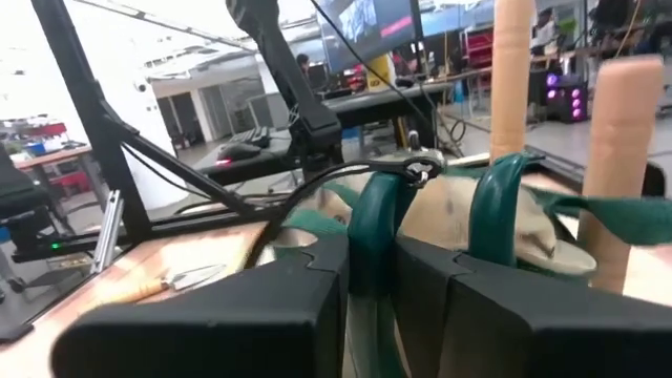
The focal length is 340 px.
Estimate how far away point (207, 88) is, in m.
4.348
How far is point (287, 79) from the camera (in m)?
0.564
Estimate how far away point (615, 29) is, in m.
3.650
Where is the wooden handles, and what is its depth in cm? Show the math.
Position in the image: (512, 72)
Edges: (492, 80), (528, 82)
Size in pixels = √((528 − 492)² + (82 − 80)²) = 36 px
Actual size ≈ 1.7 cm
Distance from the camera = focal length × actual size ÷ size in pixels = 340 × 1.7 ÷ 36 = 16.1 cm
